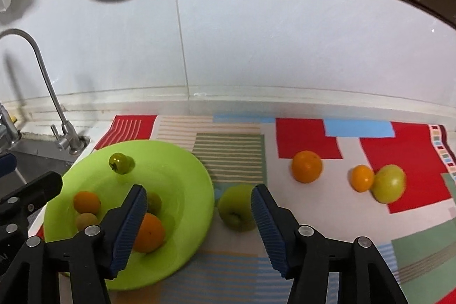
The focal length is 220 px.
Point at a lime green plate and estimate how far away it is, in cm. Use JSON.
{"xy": [169, 171], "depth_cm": 27.7}
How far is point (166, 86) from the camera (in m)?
0.375
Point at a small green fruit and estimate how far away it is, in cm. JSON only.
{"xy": [120, 163], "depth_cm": 27.5}
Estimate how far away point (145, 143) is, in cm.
31.5
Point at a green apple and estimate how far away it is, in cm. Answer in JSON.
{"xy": [235, 210], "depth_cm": 19.1}
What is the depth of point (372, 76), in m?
0.280
